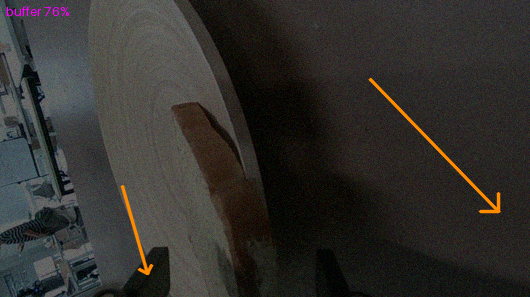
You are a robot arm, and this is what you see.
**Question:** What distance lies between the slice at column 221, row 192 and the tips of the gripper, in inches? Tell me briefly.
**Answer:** 1.8 in away.

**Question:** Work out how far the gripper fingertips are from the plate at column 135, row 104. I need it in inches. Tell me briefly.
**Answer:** Something like 9.0 in.

